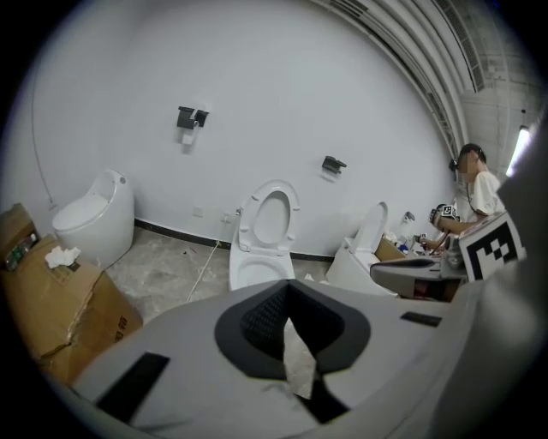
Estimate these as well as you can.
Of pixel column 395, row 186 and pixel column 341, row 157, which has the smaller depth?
pixel column 341, row 157

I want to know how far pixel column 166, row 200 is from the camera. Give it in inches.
33.8

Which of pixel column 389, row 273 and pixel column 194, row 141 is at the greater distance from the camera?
pixel column 194, row 141

